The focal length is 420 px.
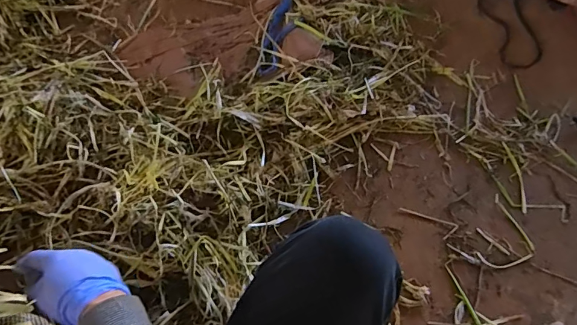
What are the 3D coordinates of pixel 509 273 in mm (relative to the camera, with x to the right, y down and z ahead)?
(409, 207, 772)

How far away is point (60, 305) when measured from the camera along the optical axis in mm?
394

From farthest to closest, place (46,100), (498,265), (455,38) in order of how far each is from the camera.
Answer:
(455,38) > (46,100) > (498,265)

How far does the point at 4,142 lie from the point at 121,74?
296 millimetres

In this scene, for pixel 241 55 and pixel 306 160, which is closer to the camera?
pixel 306 160

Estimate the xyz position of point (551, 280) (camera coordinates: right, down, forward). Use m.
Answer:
(0.483, 0.216, 0.760)

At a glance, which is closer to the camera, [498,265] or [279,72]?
[498,265]

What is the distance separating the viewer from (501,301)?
745 millimetres

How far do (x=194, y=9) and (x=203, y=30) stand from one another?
0.301ft

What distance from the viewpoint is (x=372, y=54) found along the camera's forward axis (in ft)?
3.328

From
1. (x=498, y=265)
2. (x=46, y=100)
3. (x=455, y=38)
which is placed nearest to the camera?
(x=498, y=265)

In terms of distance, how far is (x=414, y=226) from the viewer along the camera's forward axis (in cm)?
82.8

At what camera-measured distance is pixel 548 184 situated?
85.7cm

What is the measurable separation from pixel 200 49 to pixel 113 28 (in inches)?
10.91

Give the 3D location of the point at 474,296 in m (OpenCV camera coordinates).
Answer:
(0.336, 0.242, 0.750)

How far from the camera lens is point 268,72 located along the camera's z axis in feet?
3.311

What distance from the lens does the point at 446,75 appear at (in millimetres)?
1010

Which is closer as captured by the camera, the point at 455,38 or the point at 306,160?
the point at 306,160

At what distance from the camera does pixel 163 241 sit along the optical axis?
752 millimetres

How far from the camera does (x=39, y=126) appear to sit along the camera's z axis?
0.904 m

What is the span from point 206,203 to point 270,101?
0.274 metres

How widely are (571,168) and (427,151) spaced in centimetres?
29.2

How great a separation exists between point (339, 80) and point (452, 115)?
26.8 centimetres
